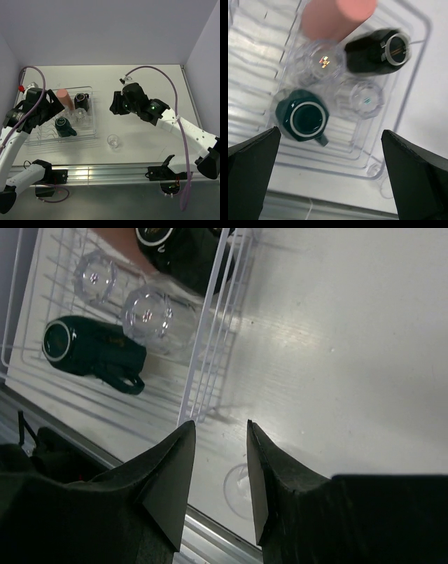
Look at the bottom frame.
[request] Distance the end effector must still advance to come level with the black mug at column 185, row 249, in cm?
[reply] 21.2
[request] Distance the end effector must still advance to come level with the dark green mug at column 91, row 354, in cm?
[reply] 16.5
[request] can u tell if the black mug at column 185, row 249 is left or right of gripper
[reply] left
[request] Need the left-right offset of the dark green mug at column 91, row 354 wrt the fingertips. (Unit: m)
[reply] left 0.163
